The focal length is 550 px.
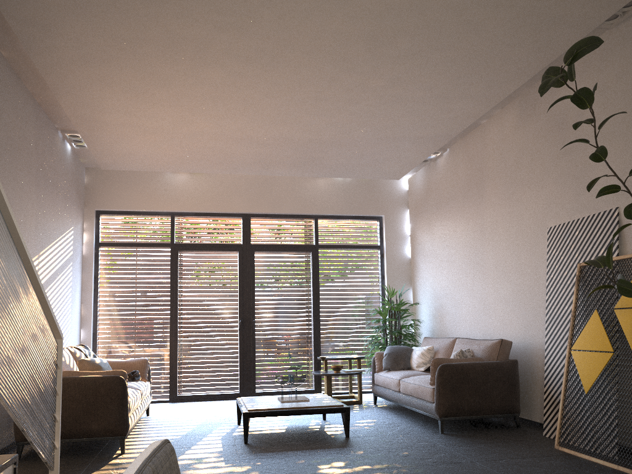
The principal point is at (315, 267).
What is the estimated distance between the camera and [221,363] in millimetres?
8481

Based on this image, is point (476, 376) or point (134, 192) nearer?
point (476, 376)

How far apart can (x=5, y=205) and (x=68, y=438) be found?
3.16 meters

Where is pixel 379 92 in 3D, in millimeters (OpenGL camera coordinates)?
(640, 1763, -5531)

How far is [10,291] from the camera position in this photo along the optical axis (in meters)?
2.34

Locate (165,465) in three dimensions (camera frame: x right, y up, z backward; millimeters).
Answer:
(-198, -262, -721)

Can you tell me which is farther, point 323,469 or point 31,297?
point 323,469

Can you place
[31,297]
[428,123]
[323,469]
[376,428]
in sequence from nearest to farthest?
1. [31,297]
2. [323,469]
3. [376,428]
4. [428,123]

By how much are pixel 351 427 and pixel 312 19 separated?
4.01m

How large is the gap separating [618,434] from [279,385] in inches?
207

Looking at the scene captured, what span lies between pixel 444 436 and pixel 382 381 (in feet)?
6.06

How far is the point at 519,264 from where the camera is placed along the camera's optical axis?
596cm

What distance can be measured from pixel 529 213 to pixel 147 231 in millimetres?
5582

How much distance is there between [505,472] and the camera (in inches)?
156

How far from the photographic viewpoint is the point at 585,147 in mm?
4944

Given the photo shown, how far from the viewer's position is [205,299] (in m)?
8.55

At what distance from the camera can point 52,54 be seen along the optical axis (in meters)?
4.63

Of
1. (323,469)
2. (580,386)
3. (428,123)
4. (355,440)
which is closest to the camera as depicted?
(323,469)

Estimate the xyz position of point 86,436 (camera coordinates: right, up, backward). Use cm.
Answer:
(-200, -148, -477)

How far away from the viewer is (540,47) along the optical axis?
15.4 ft

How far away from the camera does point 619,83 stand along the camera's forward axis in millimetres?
4532

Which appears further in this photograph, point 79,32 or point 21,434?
point 21,434

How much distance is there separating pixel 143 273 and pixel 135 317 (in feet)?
2.22
